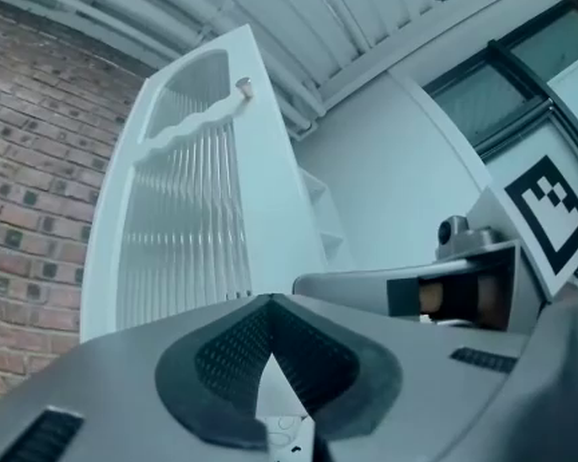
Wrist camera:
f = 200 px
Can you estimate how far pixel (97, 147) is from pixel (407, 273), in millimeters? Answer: 843 millimeters
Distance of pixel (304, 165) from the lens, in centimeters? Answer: 165.5 centimeters
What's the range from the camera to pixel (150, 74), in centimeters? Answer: 71.6 centimeters
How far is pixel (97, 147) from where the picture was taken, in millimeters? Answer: 465 millimeters
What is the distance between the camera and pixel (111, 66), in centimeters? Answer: 53.2 centimeters
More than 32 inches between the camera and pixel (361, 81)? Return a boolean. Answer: true
